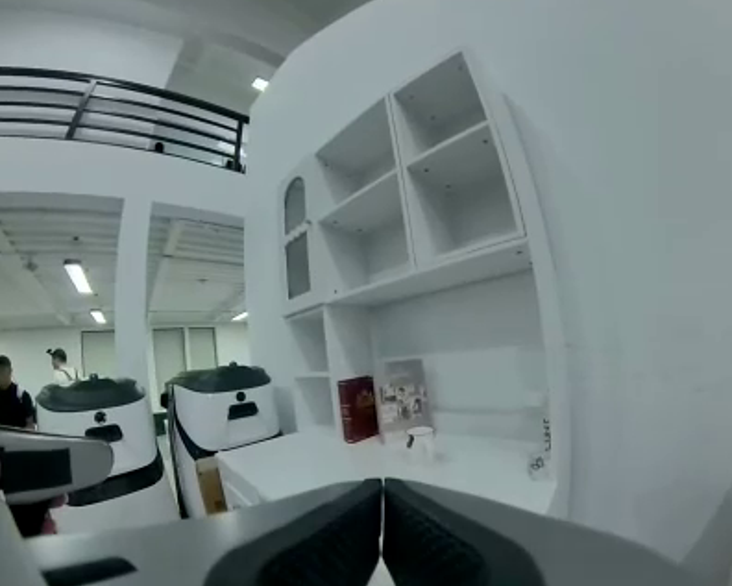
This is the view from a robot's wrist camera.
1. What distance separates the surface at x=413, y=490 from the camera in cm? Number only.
8
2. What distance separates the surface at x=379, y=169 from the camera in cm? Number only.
123
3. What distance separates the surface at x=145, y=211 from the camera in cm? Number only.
193
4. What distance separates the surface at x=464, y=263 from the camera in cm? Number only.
67
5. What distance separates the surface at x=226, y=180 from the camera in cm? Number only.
252
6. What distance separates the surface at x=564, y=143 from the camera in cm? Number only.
71
